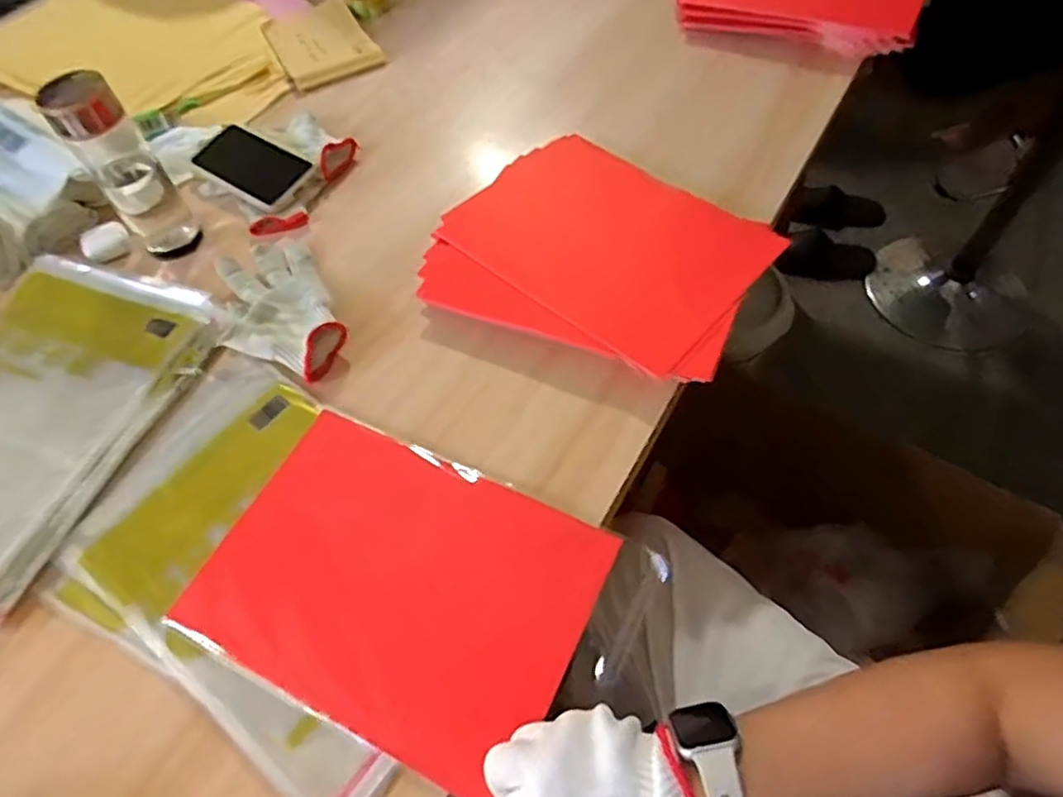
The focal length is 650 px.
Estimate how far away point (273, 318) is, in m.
0.646
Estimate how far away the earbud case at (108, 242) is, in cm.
75.2
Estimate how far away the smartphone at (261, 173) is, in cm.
79.0
